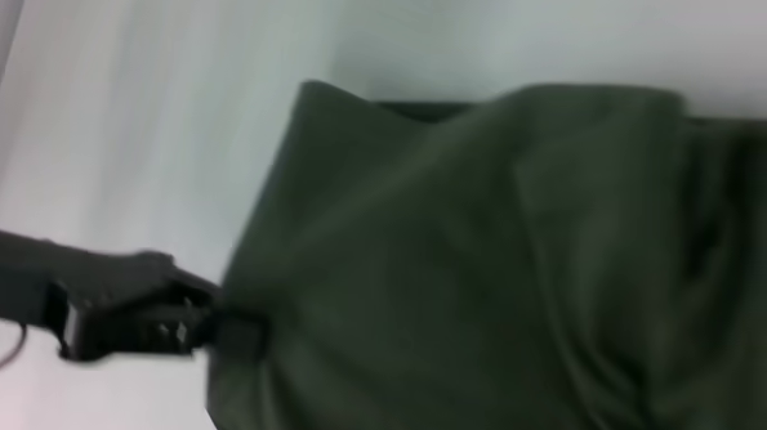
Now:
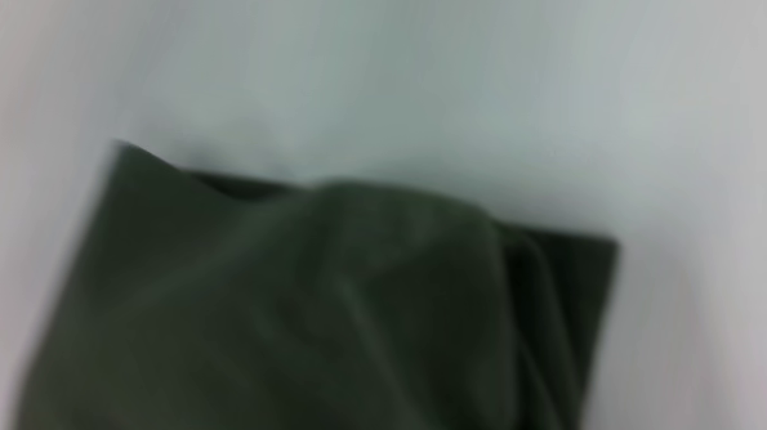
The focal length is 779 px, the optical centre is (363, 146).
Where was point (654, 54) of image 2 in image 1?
out of view
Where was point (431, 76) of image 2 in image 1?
out of view
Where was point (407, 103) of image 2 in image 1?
out of view
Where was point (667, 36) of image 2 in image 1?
out of view
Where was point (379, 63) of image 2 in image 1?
out of view
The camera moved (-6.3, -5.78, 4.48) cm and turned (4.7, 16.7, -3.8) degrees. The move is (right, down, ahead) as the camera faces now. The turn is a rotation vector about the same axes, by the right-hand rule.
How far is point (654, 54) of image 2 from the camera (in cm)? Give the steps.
In image 1: out of view, so can't triangulate
Depth by eye ≈ 31.0 cm
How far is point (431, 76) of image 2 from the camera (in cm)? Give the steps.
In image 1: out of view, so can't triangulate
Depth by eye ≈ 35.2 cm
